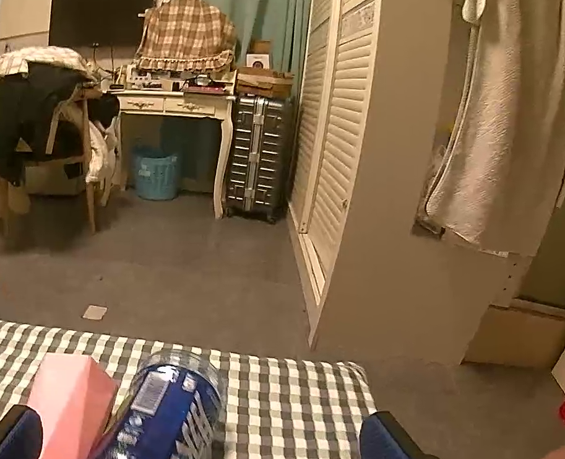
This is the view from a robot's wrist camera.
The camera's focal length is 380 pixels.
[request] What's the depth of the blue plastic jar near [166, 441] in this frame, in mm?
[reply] Somewhere near 185 millimetres.
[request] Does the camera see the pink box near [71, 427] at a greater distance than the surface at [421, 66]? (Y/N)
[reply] N.
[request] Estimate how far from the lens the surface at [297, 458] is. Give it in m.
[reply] About 0.258 metres.
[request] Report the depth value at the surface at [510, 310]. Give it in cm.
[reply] Maybe 123.7 centimetres.
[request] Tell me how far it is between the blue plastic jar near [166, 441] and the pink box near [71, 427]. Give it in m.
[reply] Straight line: 0.064 metres.
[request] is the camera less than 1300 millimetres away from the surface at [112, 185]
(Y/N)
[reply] N.
